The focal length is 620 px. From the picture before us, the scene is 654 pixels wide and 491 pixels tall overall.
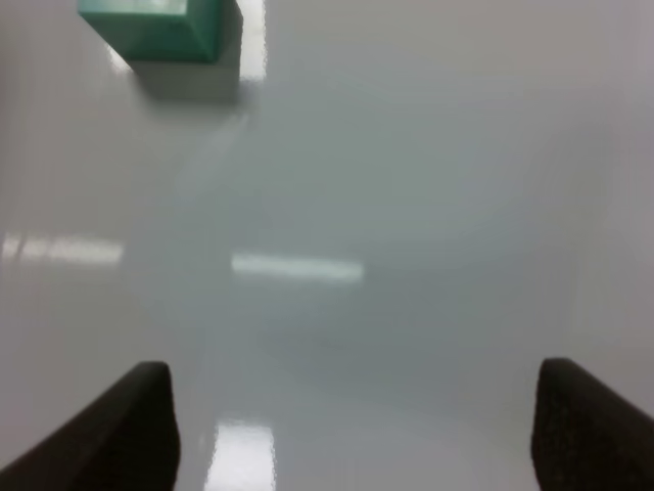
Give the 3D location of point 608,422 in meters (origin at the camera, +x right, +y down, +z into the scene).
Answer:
(0.041, 0.026, 0.093)

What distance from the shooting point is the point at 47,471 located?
0.08m

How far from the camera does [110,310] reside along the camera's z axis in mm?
300

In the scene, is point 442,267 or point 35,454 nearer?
point 35,454

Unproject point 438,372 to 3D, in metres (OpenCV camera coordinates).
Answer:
(0.054, 0.063, 0.310)

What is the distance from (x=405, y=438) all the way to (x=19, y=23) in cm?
26.7

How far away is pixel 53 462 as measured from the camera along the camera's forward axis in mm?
85

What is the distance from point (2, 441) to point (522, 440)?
0.25 m

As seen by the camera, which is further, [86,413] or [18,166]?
[18,166]

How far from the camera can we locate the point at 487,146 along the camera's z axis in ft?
0.99

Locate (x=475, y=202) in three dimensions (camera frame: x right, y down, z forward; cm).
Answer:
(7.2, -2.2, 30.5)

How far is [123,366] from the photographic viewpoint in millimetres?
301

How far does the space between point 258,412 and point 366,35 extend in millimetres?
189

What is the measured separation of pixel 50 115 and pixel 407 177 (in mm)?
169

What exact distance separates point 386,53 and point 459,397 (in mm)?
171

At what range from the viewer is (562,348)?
0.31 m

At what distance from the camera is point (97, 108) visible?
0.952ft

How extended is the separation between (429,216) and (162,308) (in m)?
0.14

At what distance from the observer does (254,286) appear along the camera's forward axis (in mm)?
302

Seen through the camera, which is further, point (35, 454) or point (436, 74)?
point (436, 74)

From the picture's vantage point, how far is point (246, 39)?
0.29 meters
